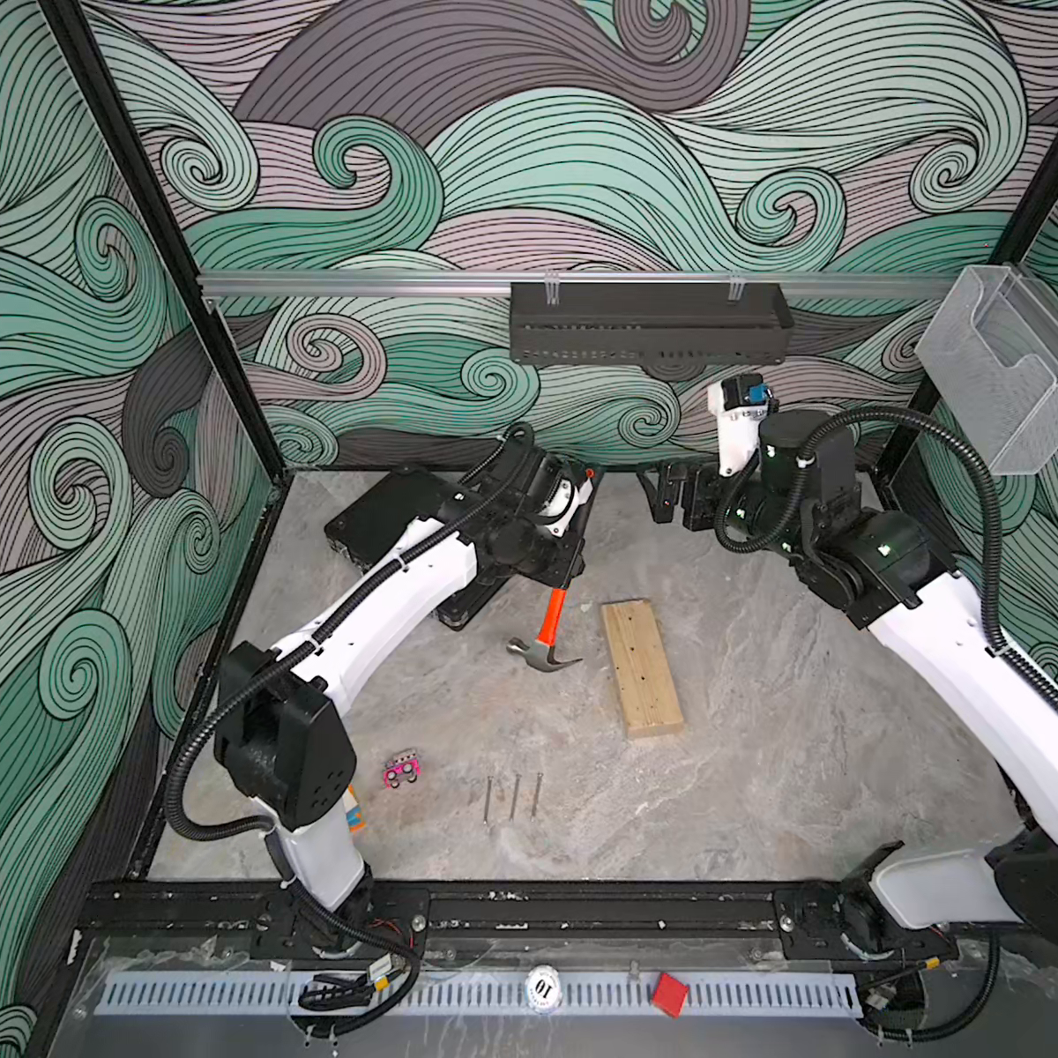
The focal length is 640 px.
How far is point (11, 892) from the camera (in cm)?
66.5
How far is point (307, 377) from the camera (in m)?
1.120
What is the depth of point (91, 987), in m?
0.711
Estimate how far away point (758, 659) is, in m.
0.979
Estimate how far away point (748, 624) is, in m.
1.017
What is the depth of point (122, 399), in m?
0.841
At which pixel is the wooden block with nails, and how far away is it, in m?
(650, 701), 0.891 m
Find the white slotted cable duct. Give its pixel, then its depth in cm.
(117, 994), 71.1 cm
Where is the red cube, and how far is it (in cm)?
(671, 994), 69.0 cm
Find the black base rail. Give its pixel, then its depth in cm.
(188, 920), 76.4 cm
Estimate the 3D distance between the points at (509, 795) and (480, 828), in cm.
5.3
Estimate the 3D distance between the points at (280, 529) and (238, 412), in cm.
22.2
